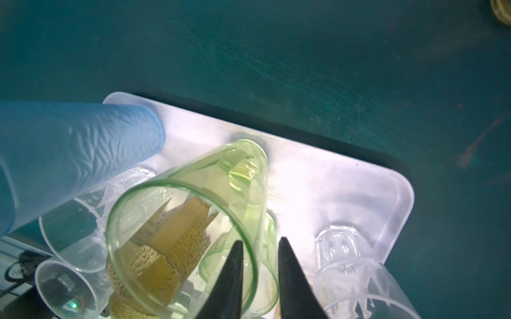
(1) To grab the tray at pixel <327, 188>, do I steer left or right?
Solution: Right
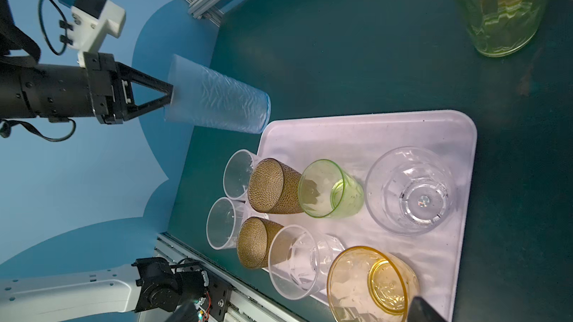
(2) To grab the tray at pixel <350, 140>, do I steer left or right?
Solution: Right
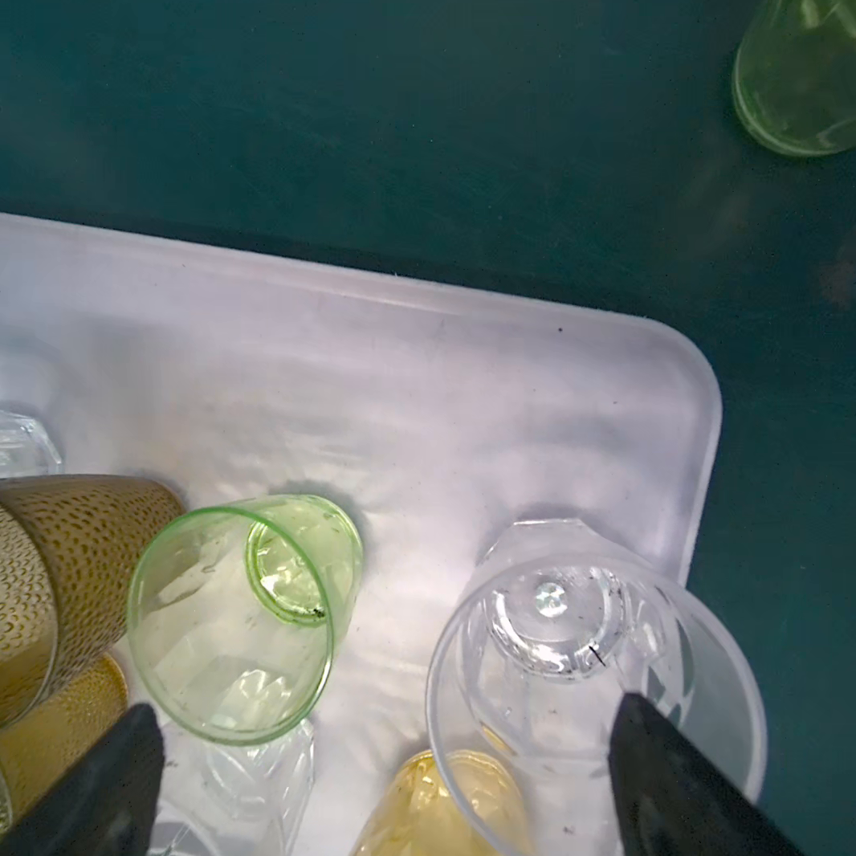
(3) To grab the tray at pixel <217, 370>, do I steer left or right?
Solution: Left
